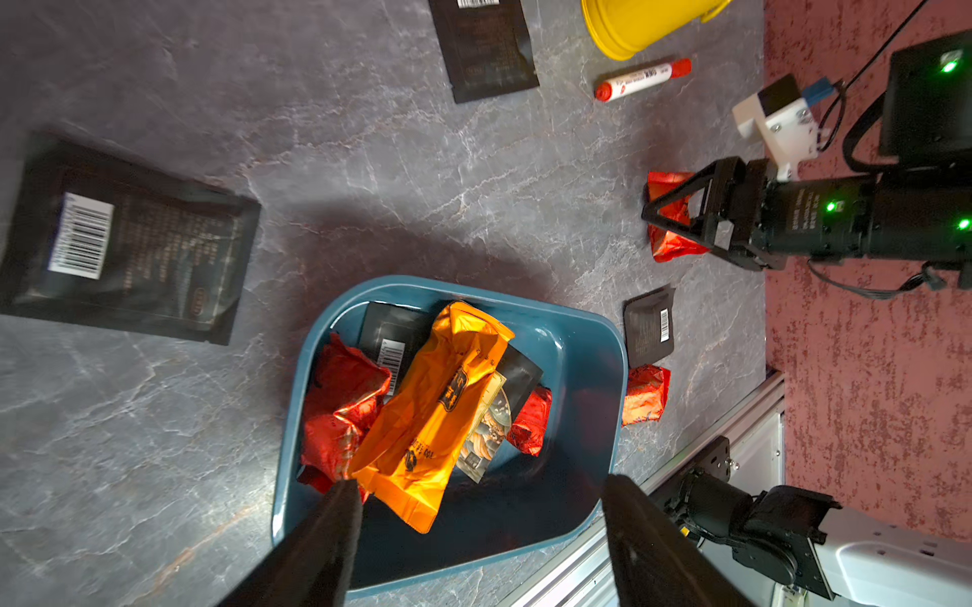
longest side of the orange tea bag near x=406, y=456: 12.6cm
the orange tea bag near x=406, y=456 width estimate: 5.2cm
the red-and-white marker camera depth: 33.7cm
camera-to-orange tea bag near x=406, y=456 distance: 18.9cm
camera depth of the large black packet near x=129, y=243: 17.4cm
